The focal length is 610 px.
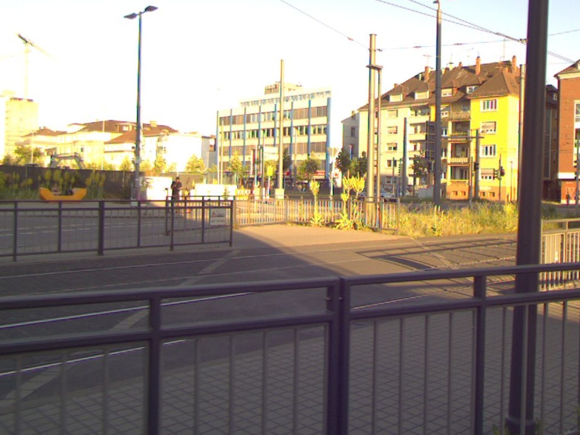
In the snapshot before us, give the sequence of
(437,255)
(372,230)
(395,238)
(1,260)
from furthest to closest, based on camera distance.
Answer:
(372,230) > (395,238) > (437,255) > (1,260)

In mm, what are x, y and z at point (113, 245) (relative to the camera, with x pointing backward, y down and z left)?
(-11663, 496, 3282)

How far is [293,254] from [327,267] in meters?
1.62

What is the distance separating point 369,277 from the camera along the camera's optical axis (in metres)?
8.66

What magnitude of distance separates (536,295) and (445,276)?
5.79ft

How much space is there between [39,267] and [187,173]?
4545 centimetres

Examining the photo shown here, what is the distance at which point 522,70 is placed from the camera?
9.76ft

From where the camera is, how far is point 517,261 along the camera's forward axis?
9.52 ft

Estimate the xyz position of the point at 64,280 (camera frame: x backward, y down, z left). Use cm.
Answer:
(-813, 78, 291)

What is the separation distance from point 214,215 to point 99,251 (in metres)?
2.53

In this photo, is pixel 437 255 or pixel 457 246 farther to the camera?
pixel 457 246

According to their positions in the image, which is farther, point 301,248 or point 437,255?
point 301,248

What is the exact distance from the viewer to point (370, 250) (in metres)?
12.1

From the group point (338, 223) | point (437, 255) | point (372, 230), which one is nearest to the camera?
point (437, 255)

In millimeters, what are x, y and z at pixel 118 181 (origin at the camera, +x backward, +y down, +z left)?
(-50272, -2835, 13883)

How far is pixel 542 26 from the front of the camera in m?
2.89

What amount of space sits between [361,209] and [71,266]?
970cm

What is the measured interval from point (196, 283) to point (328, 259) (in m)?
3.27

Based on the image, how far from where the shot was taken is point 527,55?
2986 mm

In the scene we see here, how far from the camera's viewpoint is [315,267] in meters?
9.51

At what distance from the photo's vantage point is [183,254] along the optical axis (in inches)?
428

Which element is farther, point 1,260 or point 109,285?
point 1,260

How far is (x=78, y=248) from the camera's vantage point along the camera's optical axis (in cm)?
1135
